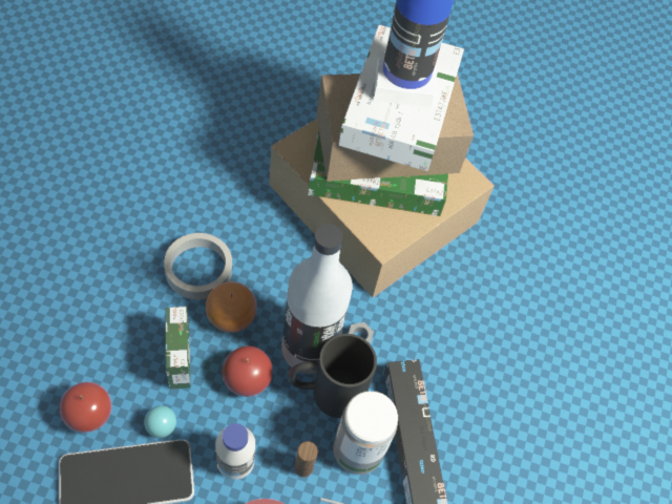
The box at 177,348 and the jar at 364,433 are 26.5 cm apart.
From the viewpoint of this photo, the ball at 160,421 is 110.4 cm away.
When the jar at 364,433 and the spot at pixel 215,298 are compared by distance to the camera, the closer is the jar at 364,433.
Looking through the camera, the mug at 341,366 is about 119.1 cm away.
